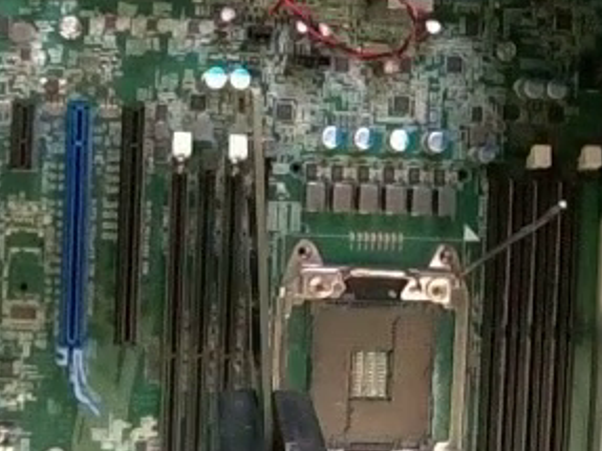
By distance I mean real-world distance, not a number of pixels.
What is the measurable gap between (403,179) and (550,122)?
0.064 m

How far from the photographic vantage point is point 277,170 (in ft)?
1.061

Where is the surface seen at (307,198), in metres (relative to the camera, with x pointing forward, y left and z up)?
(0.321, -0.002, 0.011)

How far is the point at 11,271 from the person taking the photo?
306 millimetres

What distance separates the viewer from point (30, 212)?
306 mm

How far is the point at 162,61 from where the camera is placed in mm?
313

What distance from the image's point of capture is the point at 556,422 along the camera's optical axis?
34.8cm

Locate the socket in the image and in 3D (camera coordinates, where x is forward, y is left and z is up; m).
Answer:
(382, 353), at (0.333, -0.031, -0.050)

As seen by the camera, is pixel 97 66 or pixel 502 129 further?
pixel 502 129

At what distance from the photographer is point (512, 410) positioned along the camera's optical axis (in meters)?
0.343

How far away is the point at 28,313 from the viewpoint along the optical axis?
0.308 metres

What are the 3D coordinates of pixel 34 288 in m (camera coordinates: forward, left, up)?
(0.308, 0.102, -0.024)

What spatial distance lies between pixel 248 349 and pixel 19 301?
0.090 metres

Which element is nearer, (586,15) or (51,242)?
(51,242)

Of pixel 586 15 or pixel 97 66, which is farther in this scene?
pixel 586 15

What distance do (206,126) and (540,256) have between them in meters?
0.143

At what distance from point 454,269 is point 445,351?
33 millimetres

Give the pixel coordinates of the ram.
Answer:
(259,288)

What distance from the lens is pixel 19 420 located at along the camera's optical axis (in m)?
0.309
